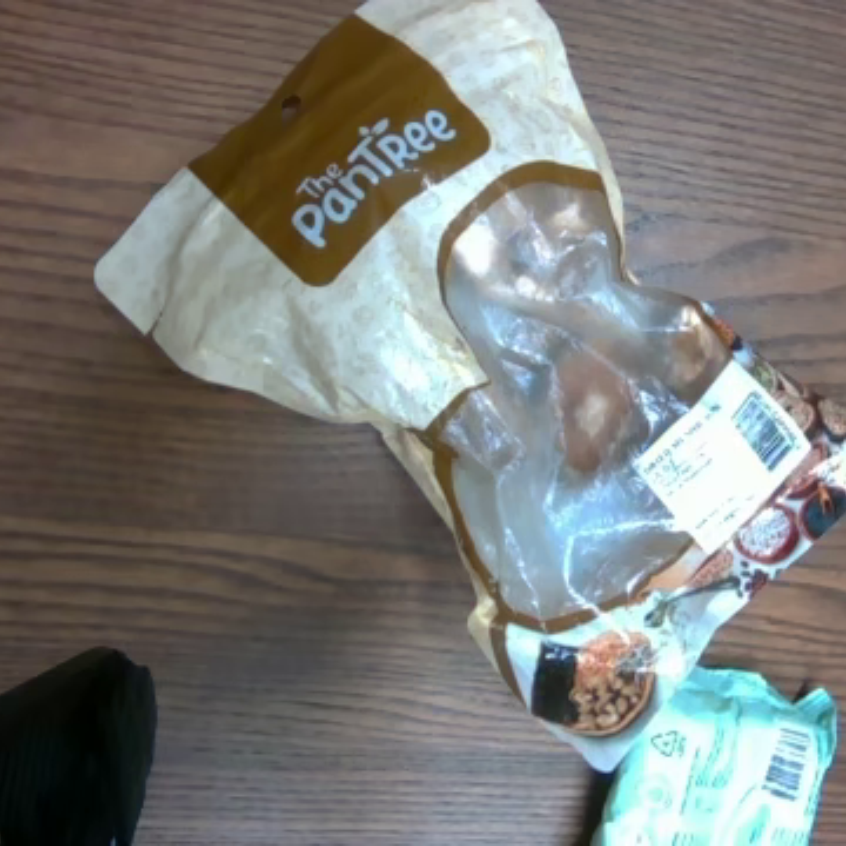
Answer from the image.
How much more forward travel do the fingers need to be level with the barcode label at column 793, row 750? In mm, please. roughly 117mm
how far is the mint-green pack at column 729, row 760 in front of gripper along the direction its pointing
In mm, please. roughly 112mm
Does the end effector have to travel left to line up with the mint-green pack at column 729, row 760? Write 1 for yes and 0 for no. 0
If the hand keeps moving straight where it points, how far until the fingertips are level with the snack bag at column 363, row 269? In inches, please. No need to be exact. roughly 5in
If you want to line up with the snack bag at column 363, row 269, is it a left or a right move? left
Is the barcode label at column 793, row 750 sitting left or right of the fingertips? right
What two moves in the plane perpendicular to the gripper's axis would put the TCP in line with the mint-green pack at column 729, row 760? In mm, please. 75mm to the right; 145mm down
